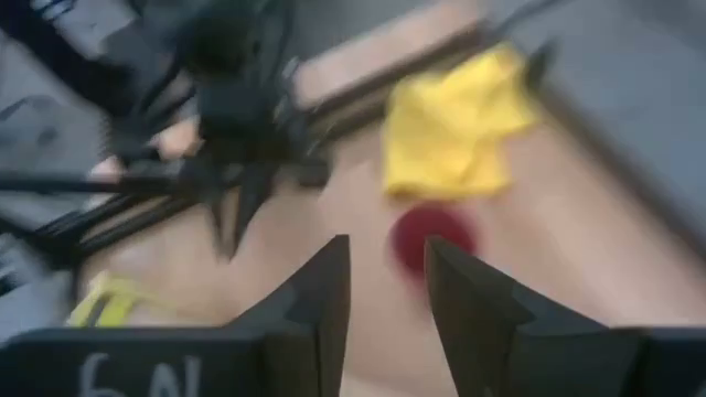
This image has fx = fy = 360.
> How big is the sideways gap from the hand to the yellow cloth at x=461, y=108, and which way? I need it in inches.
Right 5.4 in
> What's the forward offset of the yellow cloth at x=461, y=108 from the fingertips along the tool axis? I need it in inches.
15.9 in
